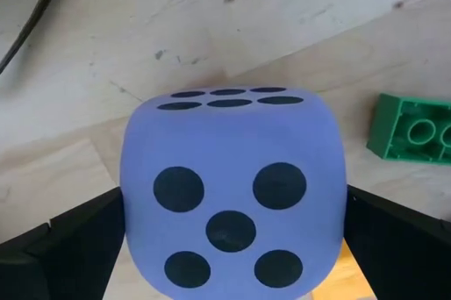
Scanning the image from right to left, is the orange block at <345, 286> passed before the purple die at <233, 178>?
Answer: yes
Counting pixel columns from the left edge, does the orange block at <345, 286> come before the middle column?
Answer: no
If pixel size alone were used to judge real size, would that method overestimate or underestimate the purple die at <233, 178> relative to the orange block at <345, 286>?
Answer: overestimate
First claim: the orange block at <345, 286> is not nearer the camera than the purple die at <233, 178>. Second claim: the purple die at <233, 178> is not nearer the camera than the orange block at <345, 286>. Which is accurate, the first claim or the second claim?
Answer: the first claim
